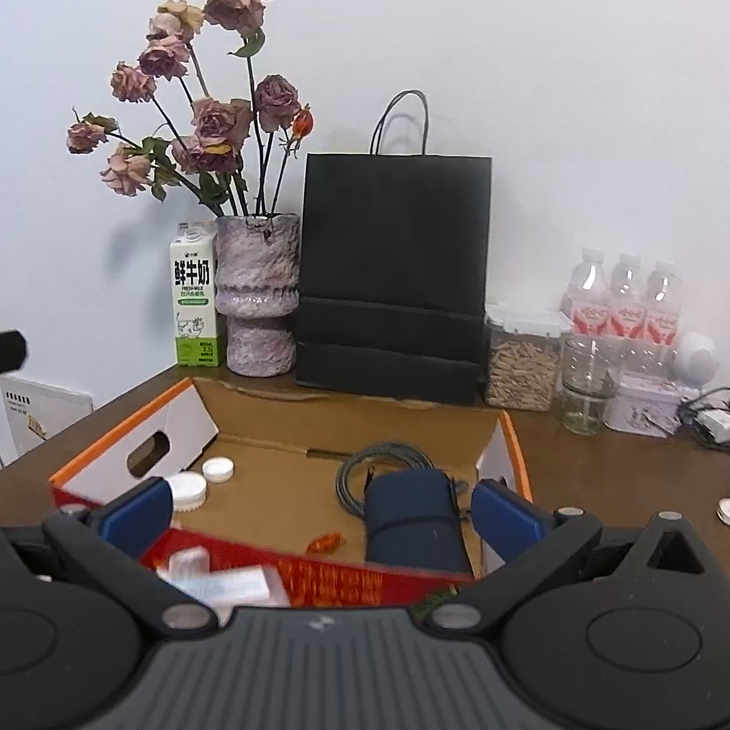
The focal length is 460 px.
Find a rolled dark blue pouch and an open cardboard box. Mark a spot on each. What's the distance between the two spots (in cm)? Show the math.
Rolled dark blue pouch: at (413, 520), depth ≈ 31.1 cm
Open cardboard box: at (261, 415), depth ≈ 48.4 cm
Offset across the image ≈ 14.2 cm
Depth offset = 48.4 − 31.1 = 17.3 cm
Straight-line distance = √(offset across the image² + depth offset²) = √(14.2² + 17.3²) = 22.4 cm
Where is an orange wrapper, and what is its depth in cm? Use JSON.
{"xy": [326, 542], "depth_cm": 33.4}
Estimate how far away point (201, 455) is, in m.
0.469
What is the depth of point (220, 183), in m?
0.624
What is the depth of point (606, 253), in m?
0.575
